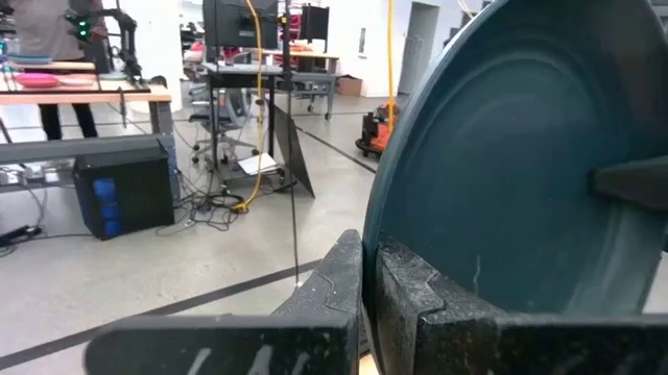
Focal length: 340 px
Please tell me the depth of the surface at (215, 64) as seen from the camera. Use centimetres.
253.3 centimetres
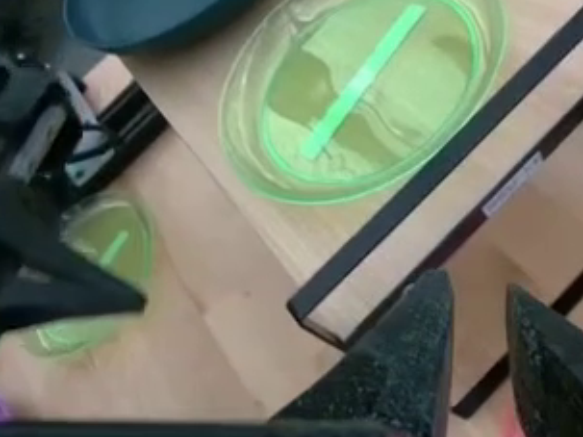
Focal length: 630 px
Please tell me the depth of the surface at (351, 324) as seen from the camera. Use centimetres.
25.4 centimetres
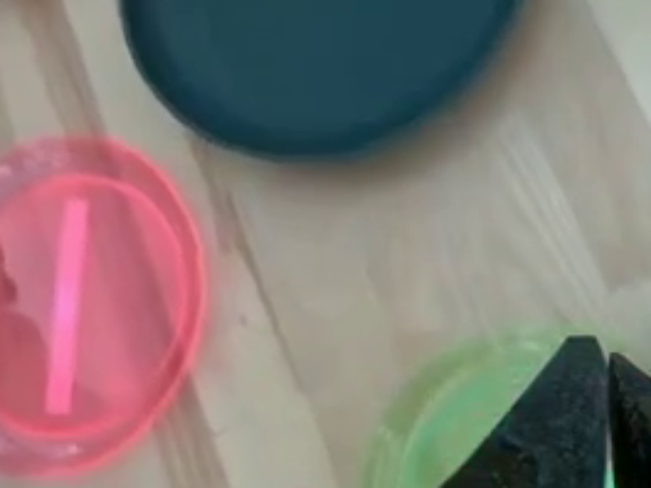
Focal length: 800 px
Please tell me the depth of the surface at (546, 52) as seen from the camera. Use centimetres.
34.5 centimetres
